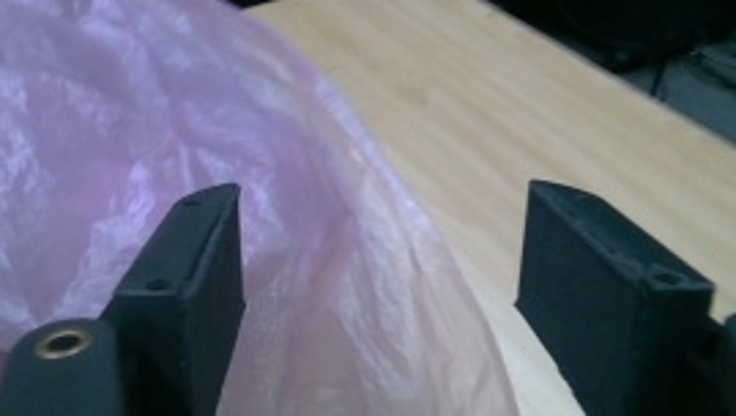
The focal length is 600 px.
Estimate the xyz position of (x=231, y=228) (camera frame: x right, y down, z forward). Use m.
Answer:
(-0.021, 0.003, 0.092)

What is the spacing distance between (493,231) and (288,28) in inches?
13.19

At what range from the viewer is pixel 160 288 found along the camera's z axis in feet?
0.227

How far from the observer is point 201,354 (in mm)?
73

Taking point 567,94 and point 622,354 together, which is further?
point 567,94

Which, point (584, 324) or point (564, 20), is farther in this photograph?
point (564, 20)

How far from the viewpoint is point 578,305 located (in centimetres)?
8.5

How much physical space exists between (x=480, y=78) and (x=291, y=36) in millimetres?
199

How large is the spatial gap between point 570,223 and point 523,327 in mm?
297

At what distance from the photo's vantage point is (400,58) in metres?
0.585

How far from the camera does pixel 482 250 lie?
0.411 meters

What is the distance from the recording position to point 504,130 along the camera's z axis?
1.669 feet

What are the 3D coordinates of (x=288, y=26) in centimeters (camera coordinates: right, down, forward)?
(-8.5, -19.5, 62.6)

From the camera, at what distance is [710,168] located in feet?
1.590

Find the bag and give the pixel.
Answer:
(25, 130)

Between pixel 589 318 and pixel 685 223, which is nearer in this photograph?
pixel 589 318

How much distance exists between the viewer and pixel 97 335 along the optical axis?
63 millimetres

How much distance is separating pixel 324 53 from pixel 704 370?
0.553 metres
